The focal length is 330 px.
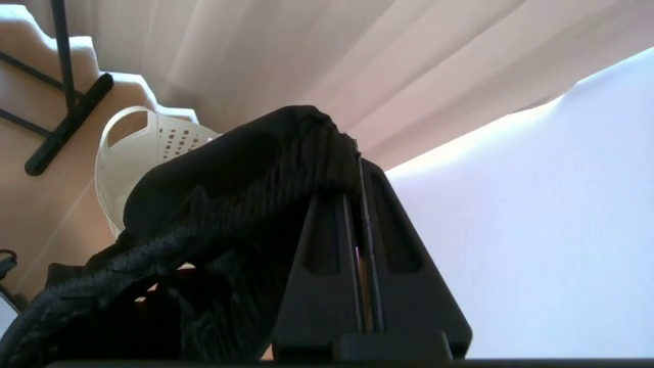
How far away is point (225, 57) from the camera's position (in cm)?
92.0

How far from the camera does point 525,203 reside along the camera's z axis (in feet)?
2.24

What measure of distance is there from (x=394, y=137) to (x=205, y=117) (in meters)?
0.67

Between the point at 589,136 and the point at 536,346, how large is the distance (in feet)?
1.34

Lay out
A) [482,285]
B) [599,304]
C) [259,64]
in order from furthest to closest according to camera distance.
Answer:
[259,64] > [482,285] > [599,304]

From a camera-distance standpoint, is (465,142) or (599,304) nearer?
(599,304)

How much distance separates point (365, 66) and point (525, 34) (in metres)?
0.35

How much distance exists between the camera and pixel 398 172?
1110mm

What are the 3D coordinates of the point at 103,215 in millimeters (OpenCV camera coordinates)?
(-670, 94, 993)

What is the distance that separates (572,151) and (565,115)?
101 mm

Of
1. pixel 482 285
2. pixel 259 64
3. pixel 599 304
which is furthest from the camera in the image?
pixel 259 64

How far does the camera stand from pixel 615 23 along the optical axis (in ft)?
2.01

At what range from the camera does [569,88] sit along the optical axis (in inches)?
28.82

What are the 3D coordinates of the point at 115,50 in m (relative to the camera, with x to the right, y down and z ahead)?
(-0.646, -0.414, 1.012)

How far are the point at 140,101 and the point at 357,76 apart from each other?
0.79 metres

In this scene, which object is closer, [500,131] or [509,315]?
[509,315]

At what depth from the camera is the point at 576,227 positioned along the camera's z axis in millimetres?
580

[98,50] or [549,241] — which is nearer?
[549,241]

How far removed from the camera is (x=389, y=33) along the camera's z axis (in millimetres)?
741

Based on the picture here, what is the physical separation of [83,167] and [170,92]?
0.35 metres

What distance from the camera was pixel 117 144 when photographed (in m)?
0.80

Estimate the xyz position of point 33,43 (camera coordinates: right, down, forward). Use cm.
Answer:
(-92.5, -44.7, 103.6)

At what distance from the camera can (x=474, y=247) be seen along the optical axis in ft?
2.40
